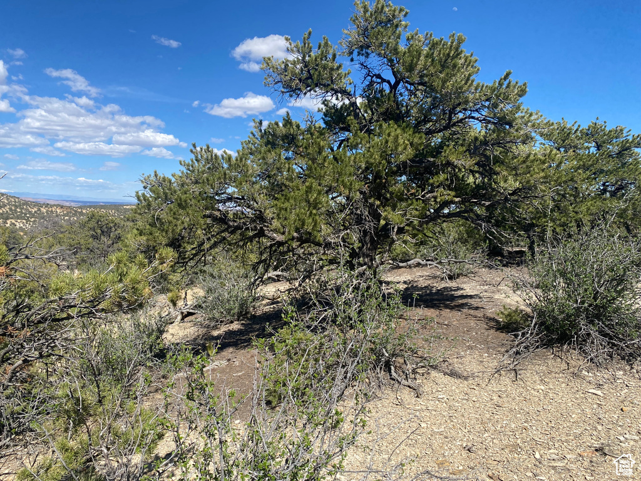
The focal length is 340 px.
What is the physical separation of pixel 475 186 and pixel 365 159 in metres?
2.61

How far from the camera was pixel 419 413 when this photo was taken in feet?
12.6

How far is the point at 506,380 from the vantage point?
4312mm

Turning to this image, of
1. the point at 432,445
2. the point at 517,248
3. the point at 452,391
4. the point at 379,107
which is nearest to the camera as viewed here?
the point at 432,445

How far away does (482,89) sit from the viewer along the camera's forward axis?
550 centimetres

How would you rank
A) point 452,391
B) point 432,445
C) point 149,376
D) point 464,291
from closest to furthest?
1. point 149,376
2. point 432,445
3. point 452,391
4. point 464,291

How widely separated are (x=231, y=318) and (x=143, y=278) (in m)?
5.52

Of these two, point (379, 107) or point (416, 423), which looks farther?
point (379, 107)

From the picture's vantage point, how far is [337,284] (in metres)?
5.18

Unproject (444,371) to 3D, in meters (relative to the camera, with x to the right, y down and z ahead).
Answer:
(1.72, 1.81, 4.72)

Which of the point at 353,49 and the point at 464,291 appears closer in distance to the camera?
the point at 353,49

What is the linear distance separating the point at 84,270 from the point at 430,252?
28.4ft

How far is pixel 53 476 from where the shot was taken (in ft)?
7.97

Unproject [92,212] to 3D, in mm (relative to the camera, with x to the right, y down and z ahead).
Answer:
(-17467, -2138, 26172)

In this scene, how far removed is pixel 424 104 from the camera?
6.02 meters

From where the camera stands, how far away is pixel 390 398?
4.23 m

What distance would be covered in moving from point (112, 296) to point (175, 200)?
6.64 feet

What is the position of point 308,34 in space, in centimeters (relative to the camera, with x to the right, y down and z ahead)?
(-22, -371, 612)

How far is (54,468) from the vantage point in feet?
8.22

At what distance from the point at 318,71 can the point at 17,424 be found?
6.41 meters

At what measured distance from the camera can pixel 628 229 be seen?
43.6 feet

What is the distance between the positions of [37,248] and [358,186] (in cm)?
369

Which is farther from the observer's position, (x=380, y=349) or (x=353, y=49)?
(x=353, y=49)
